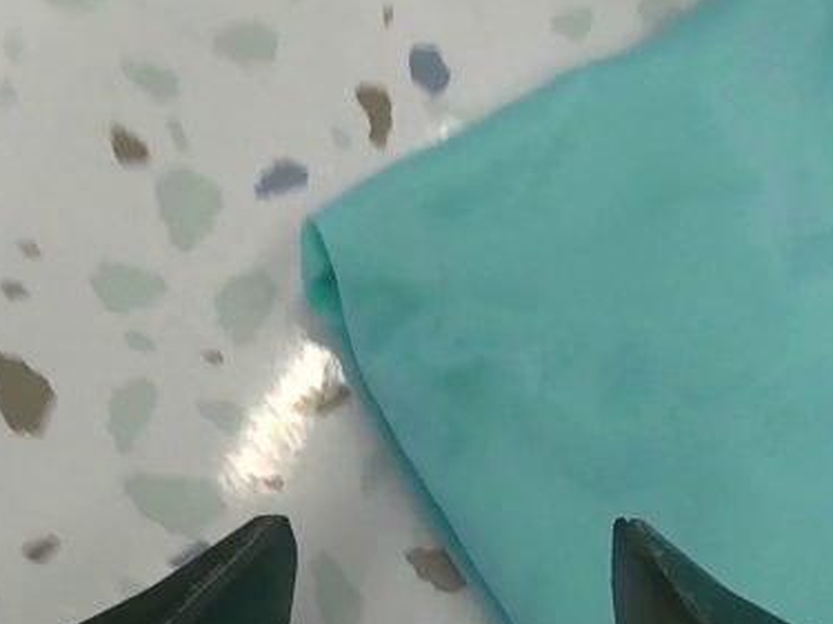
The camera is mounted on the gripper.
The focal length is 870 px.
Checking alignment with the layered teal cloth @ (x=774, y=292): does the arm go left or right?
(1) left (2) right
(2) right
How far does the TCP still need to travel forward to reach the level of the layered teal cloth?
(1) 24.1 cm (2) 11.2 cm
(2) 11.2 cm
